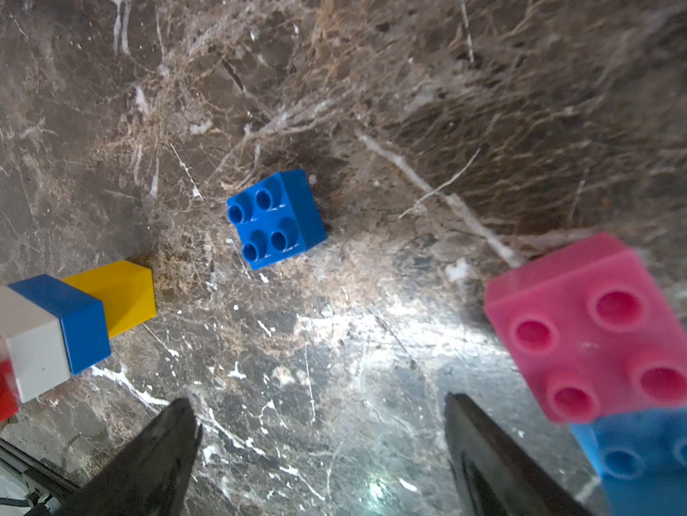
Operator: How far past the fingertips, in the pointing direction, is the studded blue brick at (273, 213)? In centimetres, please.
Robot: 5.4 centimetres
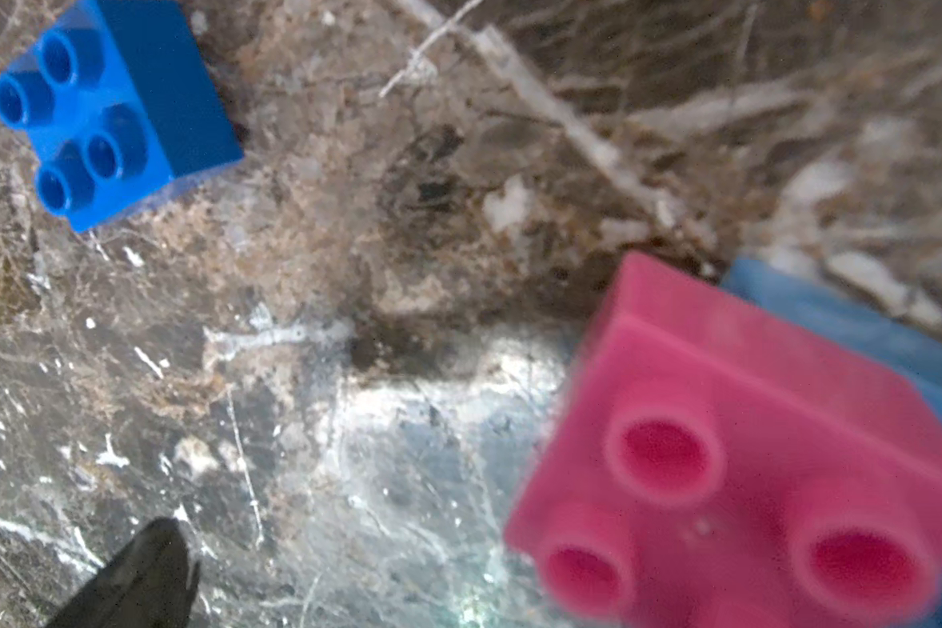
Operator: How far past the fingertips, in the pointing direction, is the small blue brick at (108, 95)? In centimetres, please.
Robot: 3.1 centimetres
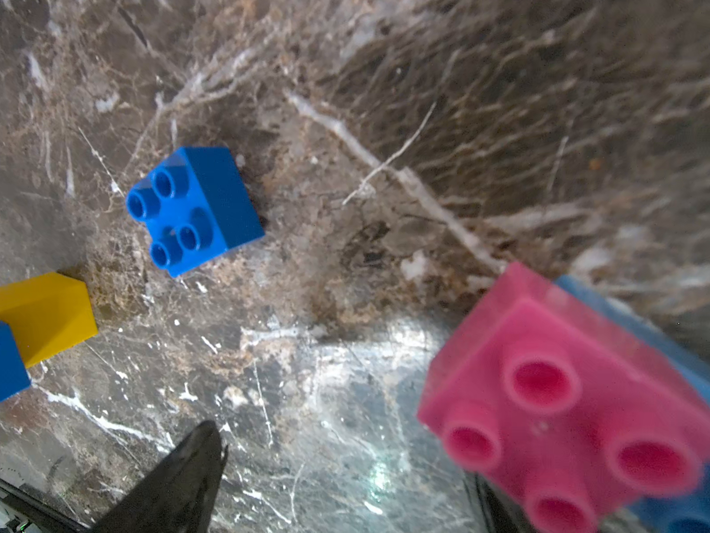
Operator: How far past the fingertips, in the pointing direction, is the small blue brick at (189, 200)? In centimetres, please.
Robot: 2.8 centimetres
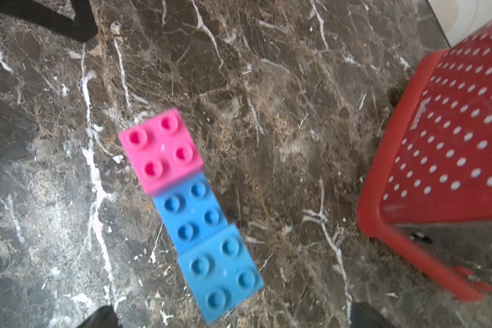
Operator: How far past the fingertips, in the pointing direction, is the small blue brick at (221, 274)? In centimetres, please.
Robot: 2.0 centimetres
